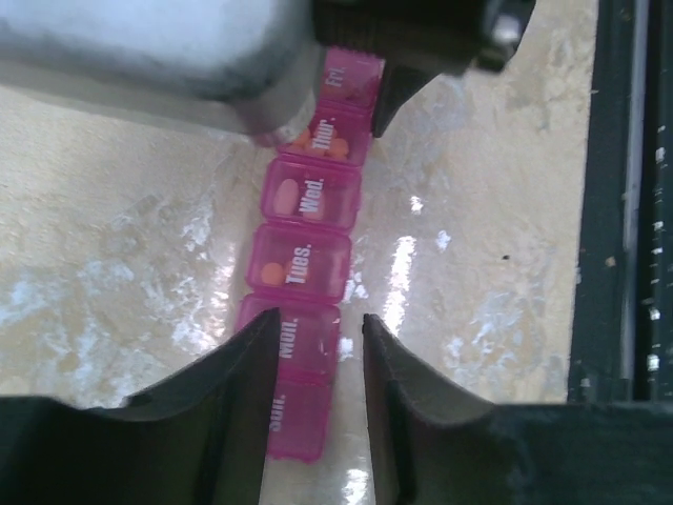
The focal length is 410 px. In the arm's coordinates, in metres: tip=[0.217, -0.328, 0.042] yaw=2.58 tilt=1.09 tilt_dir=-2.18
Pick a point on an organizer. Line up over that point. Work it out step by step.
Organizer: pixel (300, 258)
Going straight down, the gripper lands at: (318, 326)
Error right in the image ≈ -0.008 m
Error up in the image ≈ 0.027 m
Image right, in the arm's axes = (cos(yaw), sin(yaw)) = (cos(2.58), sin(2.58)) = (-0.846, 0.533)
Image up, in the arm's axes = (-sin(yaw), cos(yaw)) = (-0.533, -0.846)
Move = error right * image right + error up * image up = -0.008 * (-0.846, 0.533) + 0.027 * (-0.533, -0.846) = (-0.008, -0.027) m
Target = tip + move = (0.217, -0.328) + (-0.008, -0.027) = (0.209, -0.355) m
Length of the move = sqrt((-0.008)^2 + (-0.027)^2) = 0.028 m
Already lined up (within 0.02 m)? 0.028 >= 0.02, so no
